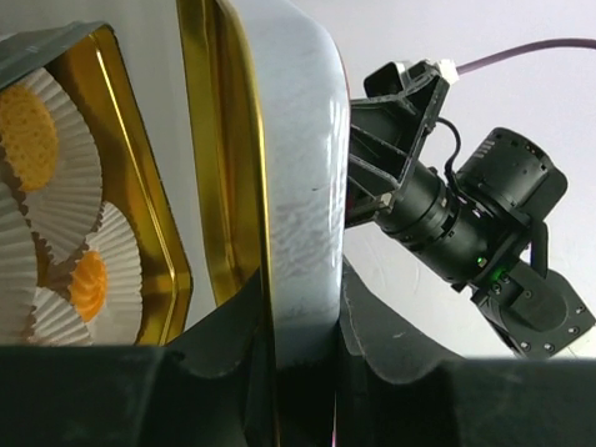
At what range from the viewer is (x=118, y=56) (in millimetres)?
241

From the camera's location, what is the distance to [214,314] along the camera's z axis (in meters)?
0.10

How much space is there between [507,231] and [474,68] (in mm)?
354

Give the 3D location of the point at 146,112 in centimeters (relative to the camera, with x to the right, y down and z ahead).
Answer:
(-13.2, -9.7, 42.3)

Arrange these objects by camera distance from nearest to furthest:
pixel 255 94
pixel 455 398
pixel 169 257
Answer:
pixel 455 398 < pixel 255 94 < pixel 169 257

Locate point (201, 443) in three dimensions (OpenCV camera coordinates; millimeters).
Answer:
(-9, 21, 48)

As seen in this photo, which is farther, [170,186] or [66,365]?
[170,186]

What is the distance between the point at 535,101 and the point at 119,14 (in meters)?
0.54

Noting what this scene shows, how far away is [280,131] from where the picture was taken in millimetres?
74

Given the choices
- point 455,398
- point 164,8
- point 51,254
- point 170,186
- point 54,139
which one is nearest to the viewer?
point 455,398

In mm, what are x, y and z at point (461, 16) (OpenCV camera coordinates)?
(222, -281, 644)

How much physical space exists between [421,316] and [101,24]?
1.908 ft

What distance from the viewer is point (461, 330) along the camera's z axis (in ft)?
2.26

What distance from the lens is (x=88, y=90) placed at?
249 millimetres

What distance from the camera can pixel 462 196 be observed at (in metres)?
0.37

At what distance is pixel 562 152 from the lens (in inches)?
25.66

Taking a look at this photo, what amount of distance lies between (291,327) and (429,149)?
2.020 feet

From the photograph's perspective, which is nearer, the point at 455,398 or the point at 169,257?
the point at 455,398

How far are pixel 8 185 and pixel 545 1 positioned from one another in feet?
2.27

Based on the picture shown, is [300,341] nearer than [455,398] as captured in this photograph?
No

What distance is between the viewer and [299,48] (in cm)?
7.6

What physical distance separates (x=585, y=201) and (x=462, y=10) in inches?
12.16

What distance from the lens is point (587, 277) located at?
0.67m
